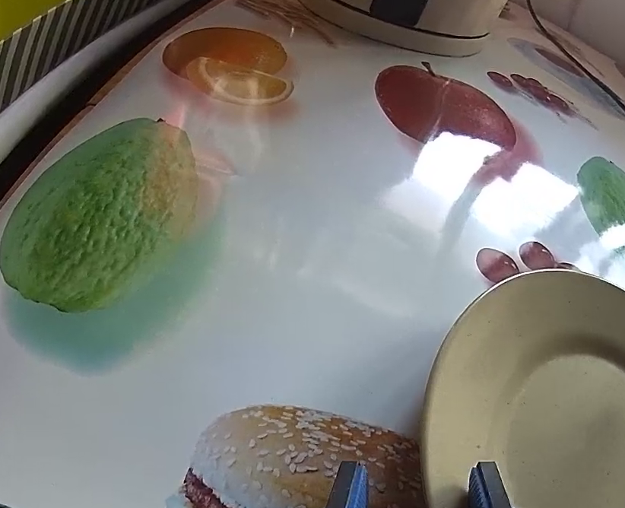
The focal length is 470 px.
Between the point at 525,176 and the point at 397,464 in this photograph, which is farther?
the point at 525,176

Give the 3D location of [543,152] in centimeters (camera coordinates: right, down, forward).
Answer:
(12.7, -6.4, 24.1)

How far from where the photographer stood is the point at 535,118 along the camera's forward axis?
0.867ft

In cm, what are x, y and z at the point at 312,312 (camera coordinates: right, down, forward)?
(0.0, 1.9, 15.1)

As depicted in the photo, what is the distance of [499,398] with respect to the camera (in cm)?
13.1

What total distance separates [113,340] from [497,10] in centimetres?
30.1

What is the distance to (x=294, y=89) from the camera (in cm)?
22.1

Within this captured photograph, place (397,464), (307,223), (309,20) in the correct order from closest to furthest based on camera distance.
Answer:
(397,464)
(307,223)
(309,20)

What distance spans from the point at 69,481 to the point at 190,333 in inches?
2.28

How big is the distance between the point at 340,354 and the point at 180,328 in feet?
0.168

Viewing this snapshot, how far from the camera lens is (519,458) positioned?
124 mm

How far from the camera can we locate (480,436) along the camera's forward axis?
122 millimetres

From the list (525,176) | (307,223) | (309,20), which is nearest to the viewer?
(307,223)

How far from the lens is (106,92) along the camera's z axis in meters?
0.201

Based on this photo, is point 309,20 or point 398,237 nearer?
point 398,237

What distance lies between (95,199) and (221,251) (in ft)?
0.182

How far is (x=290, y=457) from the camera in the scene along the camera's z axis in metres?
0.123

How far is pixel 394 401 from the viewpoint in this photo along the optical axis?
13.8 centimetres

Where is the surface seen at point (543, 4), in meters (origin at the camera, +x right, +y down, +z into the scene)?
(0.226, -0.290, 0.416)

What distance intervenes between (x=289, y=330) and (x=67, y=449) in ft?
0.257

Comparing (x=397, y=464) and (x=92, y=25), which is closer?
(x=397, y=464)

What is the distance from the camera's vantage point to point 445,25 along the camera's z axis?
0.864ft

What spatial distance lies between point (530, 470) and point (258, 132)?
0.168 m
